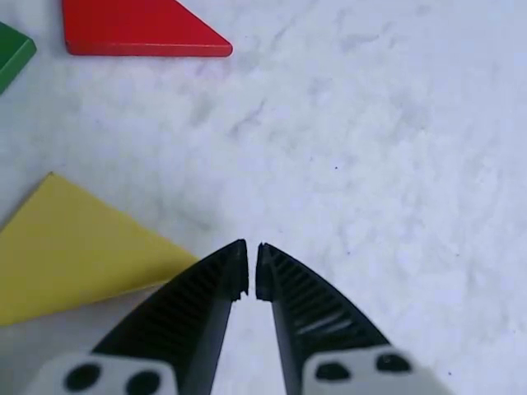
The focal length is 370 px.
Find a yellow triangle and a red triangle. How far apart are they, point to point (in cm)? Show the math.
Yellow triangle: pixel (72, 251), depth ≈ 13.1 cm
Red triangle: pixel (114, 28), depth ≈ 15.4 cm
Difference in the image plane ≈ 8.9 cm
Depth difference = 15.4 - 13.1 = 2.3 cm
Straight-line distance = √(difference in the image plane² + depth difference²) = √(8.9² + 2.3²) = 9.2 cm
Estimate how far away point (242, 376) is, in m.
0.143
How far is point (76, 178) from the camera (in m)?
0.143
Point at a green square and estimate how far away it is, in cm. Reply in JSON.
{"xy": [17, 47], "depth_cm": 14.0}
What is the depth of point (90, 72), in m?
0.154
